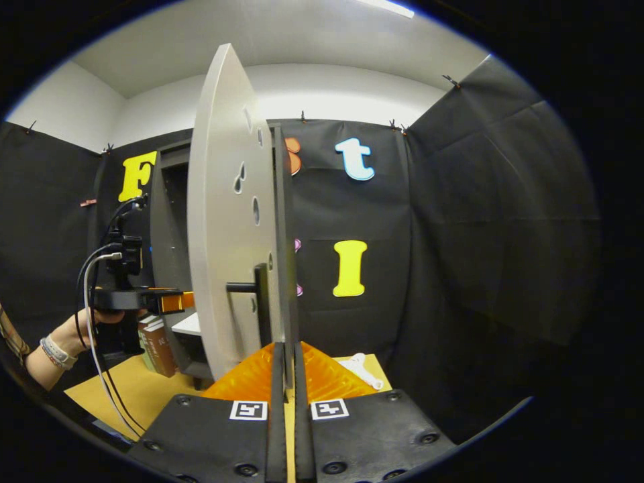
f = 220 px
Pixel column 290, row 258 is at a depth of 510 mm.
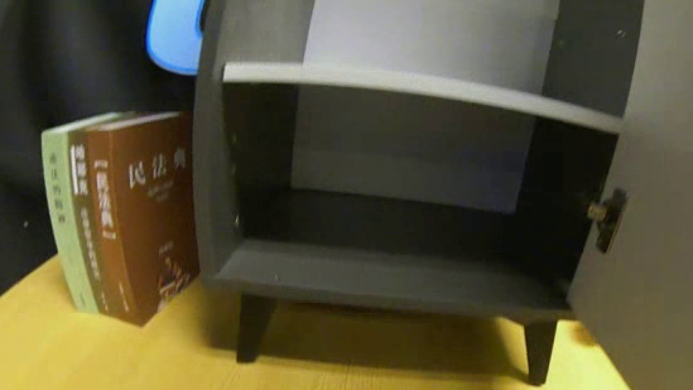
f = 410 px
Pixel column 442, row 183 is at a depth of 567 mm.
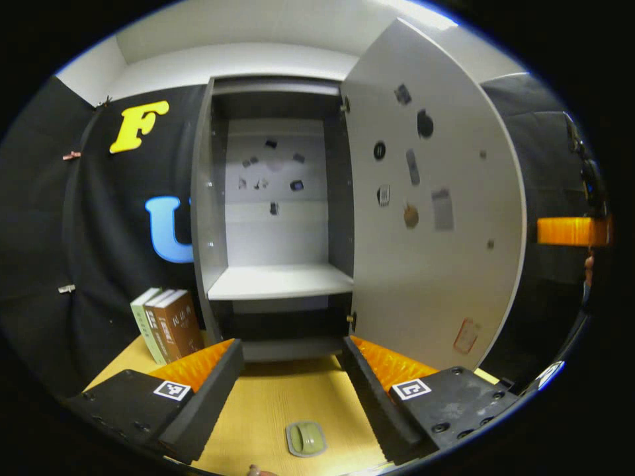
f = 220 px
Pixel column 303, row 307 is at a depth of 713 mm.
